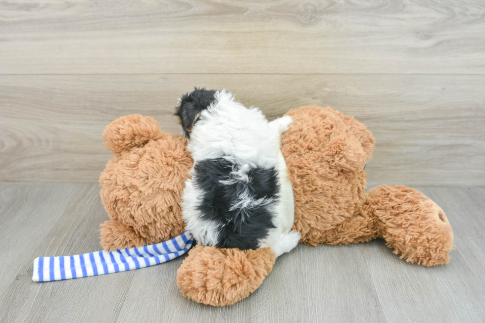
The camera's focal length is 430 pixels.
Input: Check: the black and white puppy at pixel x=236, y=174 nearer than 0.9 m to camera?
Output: yep
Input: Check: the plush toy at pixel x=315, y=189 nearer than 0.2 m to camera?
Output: nope
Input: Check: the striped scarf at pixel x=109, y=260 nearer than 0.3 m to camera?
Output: nope
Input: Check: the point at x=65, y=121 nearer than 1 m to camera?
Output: yep
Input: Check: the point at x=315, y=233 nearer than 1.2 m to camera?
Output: yep
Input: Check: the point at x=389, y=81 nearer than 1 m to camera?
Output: yep
